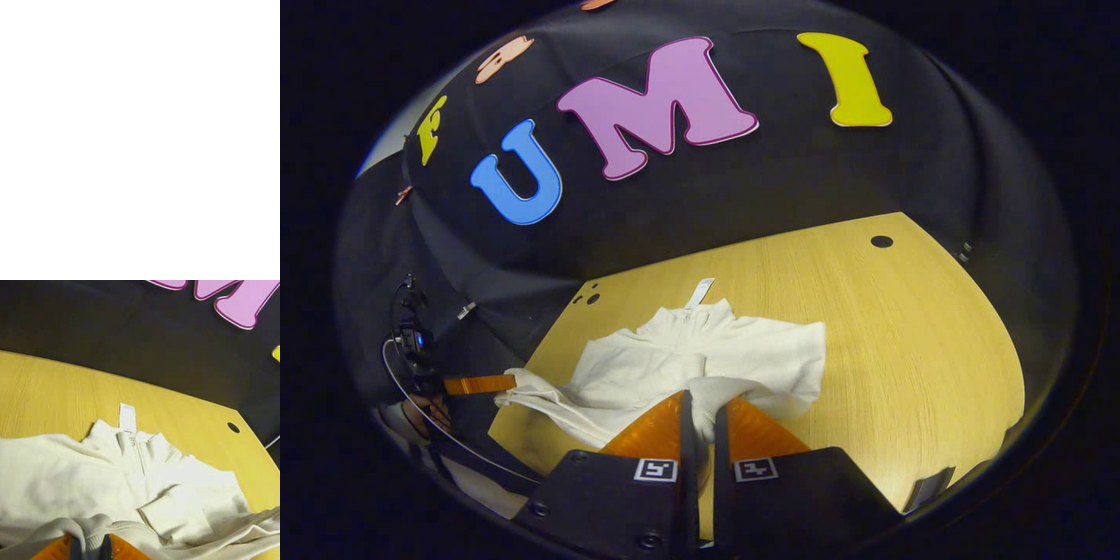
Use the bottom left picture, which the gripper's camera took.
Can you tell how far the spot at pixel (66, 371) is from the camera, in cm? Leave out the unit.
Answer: 59.7
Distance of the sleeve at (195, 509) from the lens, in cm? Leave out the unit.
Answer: 39.7
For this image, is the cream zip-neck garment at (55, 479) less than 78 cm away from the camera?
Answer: yes
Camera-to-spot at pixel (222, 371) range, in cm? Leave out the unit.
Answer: 69.4
